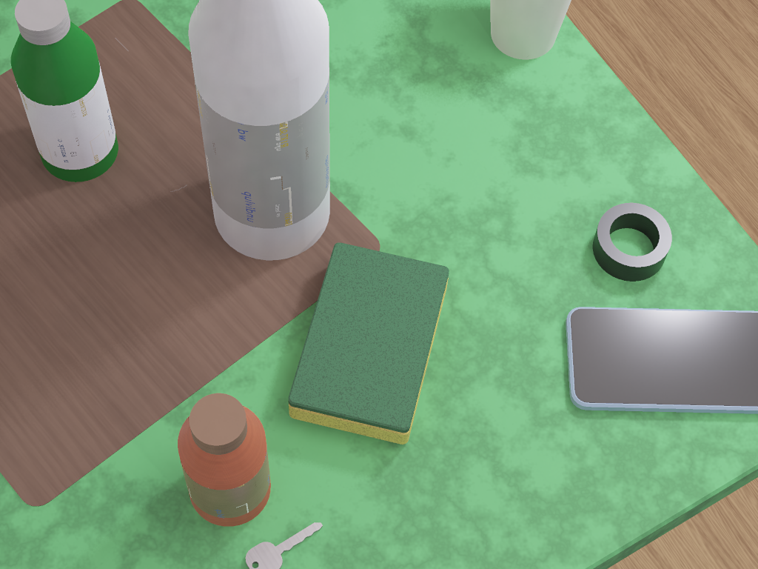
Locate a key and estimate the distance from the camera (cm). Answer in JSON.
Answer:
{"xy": [274, 553], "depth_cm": 82.0}

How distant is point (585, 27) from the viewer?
2.039 meters

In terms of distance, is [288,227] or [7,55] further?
[7,55]

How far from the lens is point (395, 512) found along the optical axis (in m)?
0.837

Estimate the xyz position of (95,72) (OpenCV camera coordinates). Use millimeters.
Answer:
(-173, -129, 868)

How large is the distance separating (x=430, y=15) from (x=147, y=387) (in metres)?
0.343

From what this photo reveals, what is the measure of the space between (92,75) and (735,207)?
122.4 cm

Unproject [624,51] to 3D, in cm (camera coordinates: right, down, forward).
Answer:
(34.8, -33.0, 202.1)

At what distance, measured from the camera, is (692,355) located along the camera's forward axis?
2.895 feet

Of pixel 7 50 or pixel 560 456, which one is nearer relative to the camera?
pixel 560 456

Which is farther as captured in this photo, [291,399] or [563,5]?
[563,5]

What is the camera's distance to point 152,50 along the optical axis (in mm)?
993

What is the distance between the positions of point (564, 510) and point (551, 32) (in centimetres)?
33.5

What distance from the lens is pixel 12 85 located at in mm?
975

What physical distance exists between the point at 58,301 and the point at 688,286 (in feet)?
1.315

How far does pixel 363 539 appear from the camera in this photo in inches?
32.63

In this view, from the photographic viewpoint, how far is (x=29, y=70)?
0.846 meters

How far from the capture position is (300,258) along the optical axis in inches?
36.09
